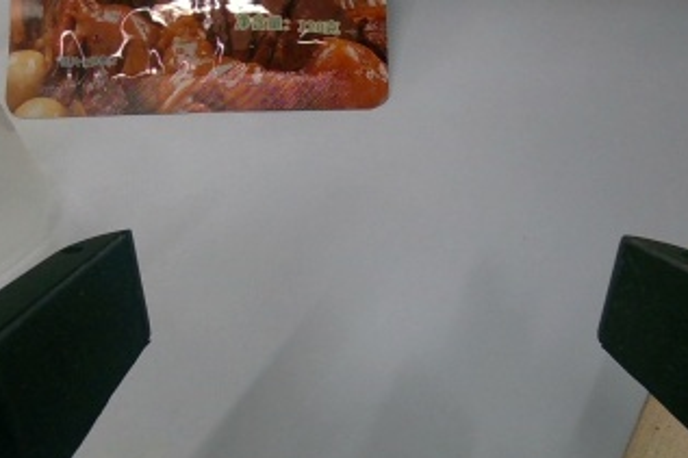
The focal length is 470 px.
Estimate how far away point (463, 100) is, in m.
0.197
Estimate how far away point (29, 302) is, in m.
0.063
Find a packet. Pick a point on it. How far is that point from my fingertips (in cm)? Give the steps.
Where the fingertips would meet: at (382, 269), depth ≈ 11.2 cm
Packet: at (111, 57), depth ≈ 20.2 cm
Forward = object depth - fingertip depth = 20.2 - 11.2 = 9.0 cm
Right of the fingertips ≈ -10.9 cm
Down from the fingertips ≈ -9.0 cm
Total distance = √(forward² + right² + down²) = √(9.0² + (-10.9)² + (-9.0)²) = 16.8 cm
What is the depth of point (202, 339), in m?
0.141
